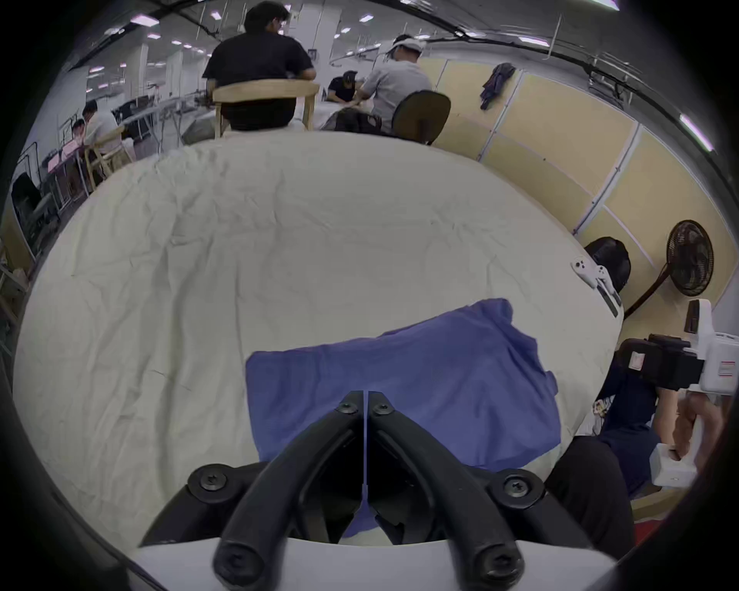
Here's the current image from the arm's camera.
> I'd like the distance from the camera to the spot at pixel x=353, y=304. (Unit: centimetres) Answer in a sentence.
The depth of the spot at pixel x=353, y=304 is 23.9 centimetres.
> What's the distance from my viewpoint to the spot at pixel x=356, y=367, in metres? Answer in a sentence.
The distance between the lens and the spot at pixel x=356, y=367 is 0.163 metres.
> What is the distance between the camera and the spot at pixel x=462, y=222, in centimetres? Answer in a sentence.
The camera is separated from the spot at pixel x=462, y=222 by 42.3 centimetres.
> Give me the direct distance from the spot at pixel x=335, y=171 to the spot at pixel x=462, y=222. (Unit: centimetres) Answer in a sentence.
The segment joining the spot at pixel x=335, y=171 and the spot at pixel x=462, y=222 has a length of 30.8 centimetres.
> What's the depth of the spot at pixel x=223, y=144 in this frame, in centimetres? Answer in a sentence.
Along the camera's viewing axis, the spot at pixel x=223, y=144 is 51.0 centimetres out.
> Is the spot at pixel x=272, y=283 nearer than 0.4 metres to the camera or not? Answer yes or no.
Yes.
